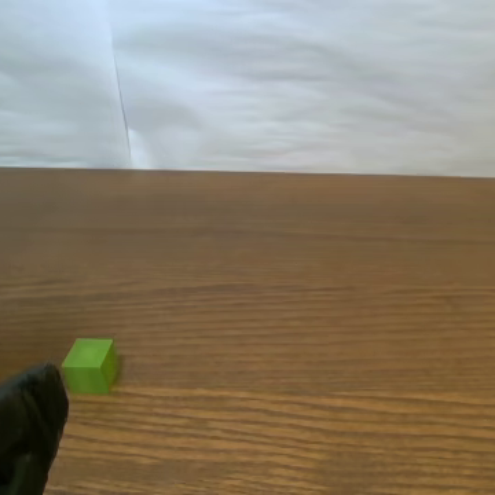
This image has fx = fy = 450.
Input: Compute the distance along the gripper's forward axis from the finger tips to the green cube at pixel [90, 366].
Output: 15.4 centimetres
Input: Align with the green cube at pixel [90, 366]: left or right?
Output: left
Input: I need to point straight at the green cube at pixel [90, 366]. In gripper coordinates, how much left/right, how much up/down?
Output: 13.3 centimetres left and 13.7 centimetres down
